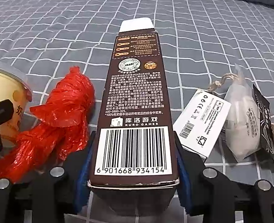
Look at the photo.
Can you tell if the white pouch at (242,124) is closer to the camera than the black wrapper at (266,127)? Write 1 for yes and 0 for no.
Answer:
1
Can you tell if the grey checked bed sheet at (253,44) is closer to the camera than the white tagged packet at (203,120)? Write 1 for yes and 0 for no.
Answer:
0
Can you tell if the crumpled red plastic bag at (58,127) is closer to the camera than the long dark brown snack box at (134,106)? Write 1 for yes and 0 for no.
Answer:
0
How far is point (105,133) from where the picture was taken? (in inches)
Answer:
4.0 in.
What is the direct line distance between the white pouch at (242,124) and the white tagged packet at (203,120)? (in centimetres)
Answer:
5.6 cm.
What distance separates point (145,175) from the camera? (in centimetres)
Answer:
8.4 cm.
